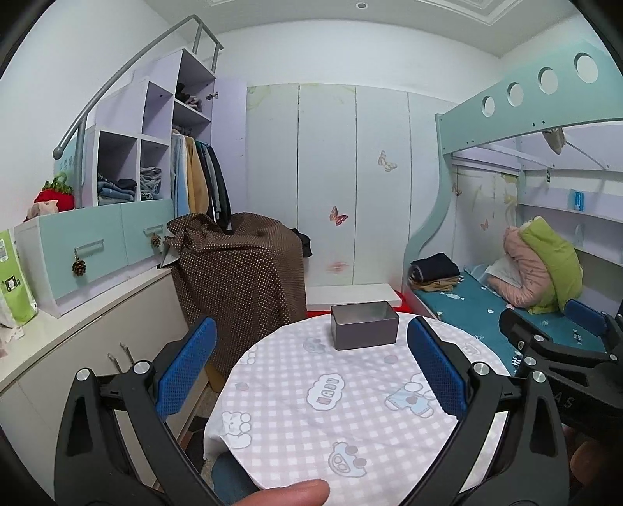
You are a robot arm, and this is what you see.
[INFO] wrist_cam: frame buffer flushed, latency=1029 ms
(1) Depth estimate for the grey metal box at pixel (364, 325), please. (Unit: millimetres)
Solution: 476
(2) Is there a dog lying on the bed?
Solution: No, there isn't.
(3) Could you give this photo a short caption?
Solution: Gripper jaws reach toward a round table in a pastel bedroom with a teal bunk bed.
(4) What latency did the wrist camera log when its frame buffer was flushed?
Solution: The logged latency was 1029 ms.
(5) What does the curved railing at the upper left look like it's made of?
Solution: Grey metal
